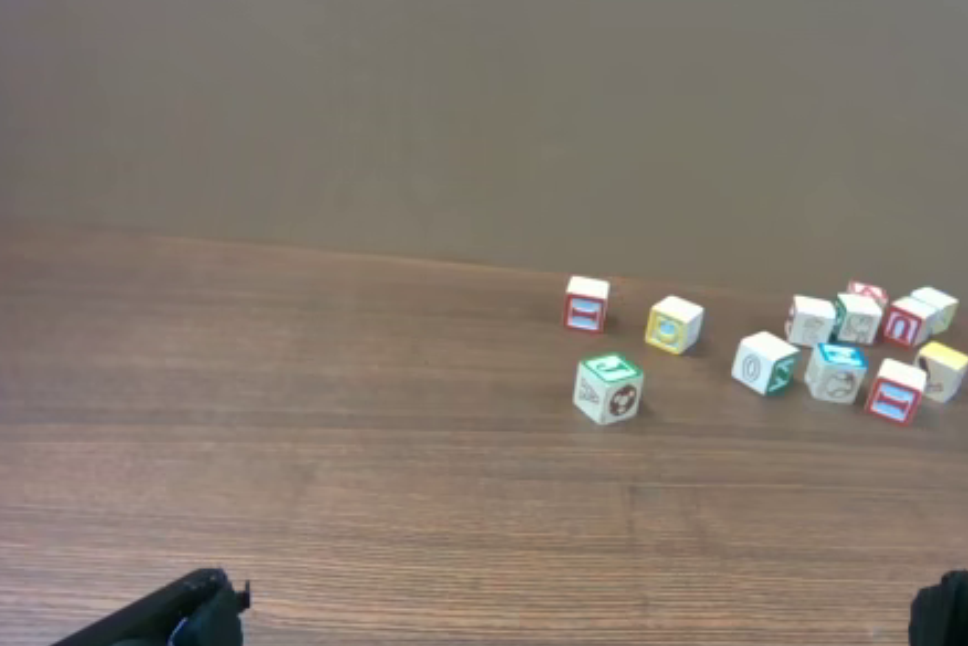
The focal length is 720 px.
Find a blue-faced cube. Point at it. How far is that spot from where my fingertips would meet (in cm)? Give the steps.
Where the fingertips would meet: at (583, 607), depth ≈ 9.5 cm
Blue-faced cube: at (606, 397), depth ≈ 42.6 cm
Forward = object depth - fingertip depth = 42.6 - 9.5 = 33.1 cm
Right of the fingertips ≈ 1.0 cm
Down from the fingertips ≈ -0.8 cm
Total distance = √(forward² + right² + down²) = √(33.1² + 1.0² + (-0.8)²) = 33.1 cm
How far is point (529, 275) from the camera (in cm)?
61.2
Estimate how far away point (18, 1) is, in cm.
50.0
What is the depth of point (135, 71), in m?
0.527
